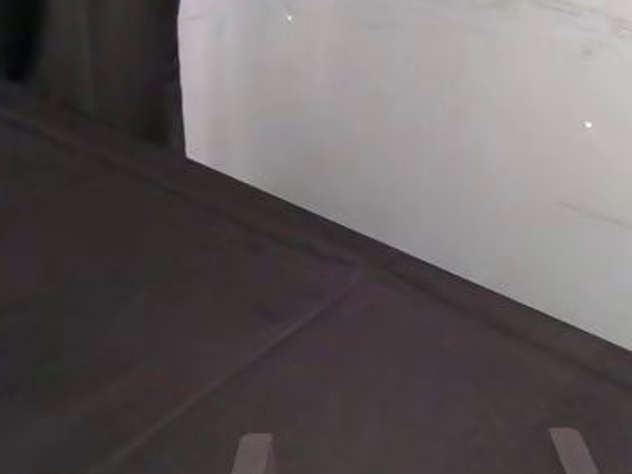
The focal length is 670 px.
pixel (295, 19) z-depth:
83.3 cm.
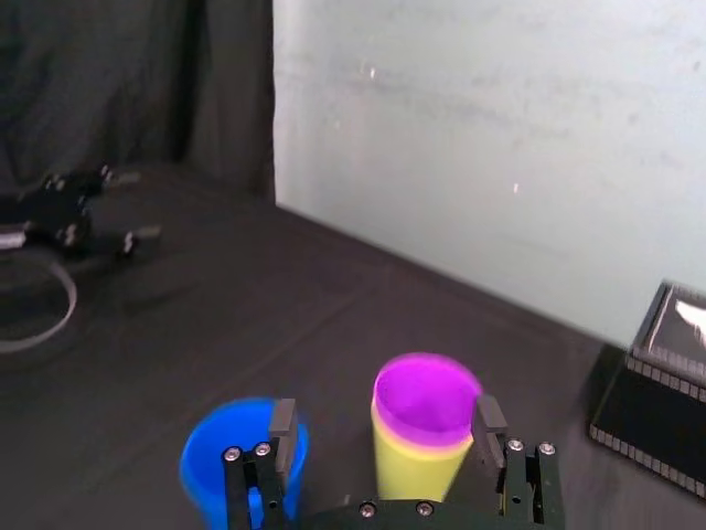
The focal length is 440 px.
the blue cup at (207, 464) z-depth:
24.6 cm.
